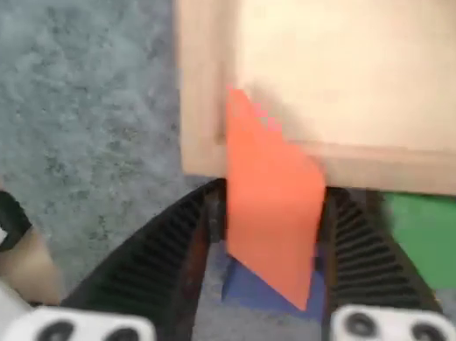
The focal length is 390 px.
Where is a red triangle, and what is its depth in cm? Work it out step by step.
Position in the image: (276, 187)
Opposite edges: (227, 199), (323, 199)
Size in the image = 323 − 227 = 96 px
True size ≈ 2.8 cm
Distance = focal length × true size ÷ size in the image = 390 × 2.8 ÷ 96 = 11.4 cm
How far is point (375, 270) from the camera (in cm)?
8.9
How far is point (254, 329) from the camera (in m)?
0.155
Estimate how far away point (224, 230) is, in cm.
12.1
